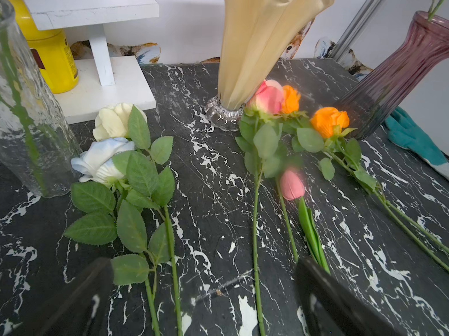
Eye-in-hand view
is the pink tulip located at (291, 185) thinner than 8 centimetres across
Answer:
yes
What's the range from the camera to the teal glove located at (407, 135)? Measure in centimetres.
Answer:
47.1
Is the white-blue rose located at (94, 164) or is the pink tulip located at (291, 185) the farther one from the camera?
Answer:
pink tulip
